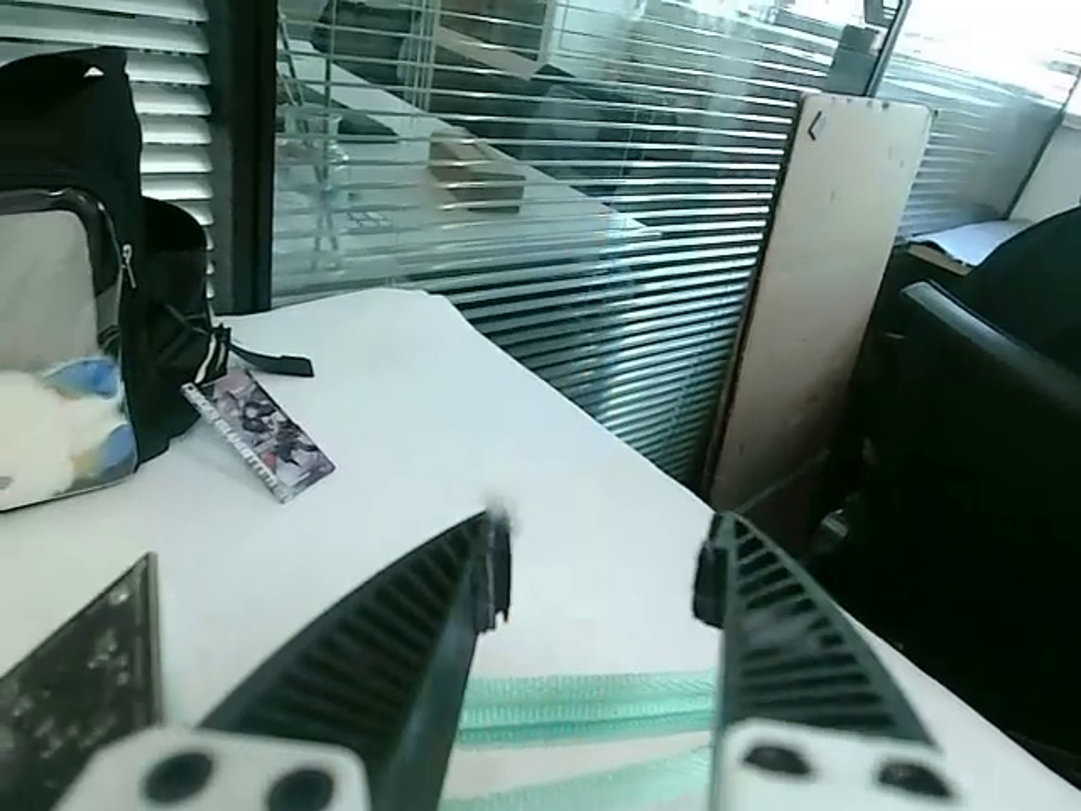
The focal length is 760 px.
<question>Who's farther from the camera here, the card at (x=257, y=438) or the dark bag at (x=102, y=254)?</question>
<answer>the card</answer>
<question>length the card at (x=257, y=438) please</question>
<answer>9.4 cm</answer>
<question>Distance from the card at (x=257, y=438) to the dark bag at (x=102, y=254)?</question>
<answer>14.5 cm</answer>
